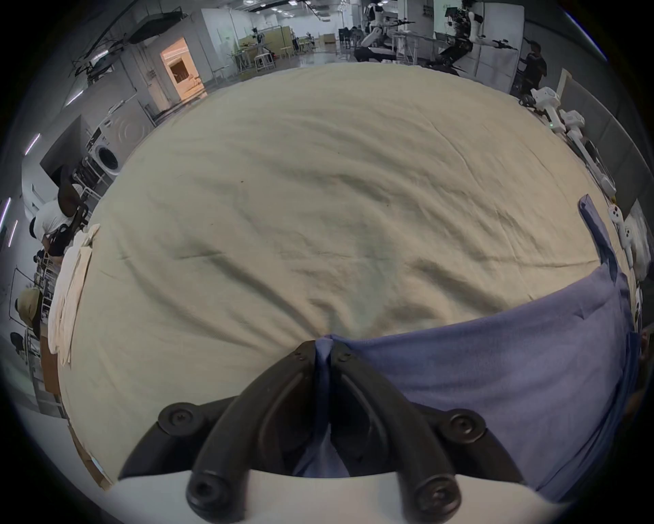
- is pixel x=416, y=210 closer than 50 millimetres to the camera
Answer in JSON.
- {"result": false}
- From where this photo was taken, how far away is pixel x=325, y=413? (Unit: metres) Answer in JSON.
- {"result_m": 0.081}
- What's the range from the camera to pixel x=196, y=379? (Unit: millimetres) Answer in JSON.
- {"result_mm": 87}
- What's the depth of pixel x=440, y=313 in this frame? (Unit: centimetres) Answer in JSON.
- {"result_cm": 9.5}
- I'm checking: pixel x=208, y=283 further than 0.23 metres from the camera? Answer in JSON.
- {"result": false}
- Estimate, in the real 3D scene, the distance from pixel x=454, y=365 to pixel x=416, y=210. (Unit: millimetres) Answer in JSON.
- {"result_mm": 101}
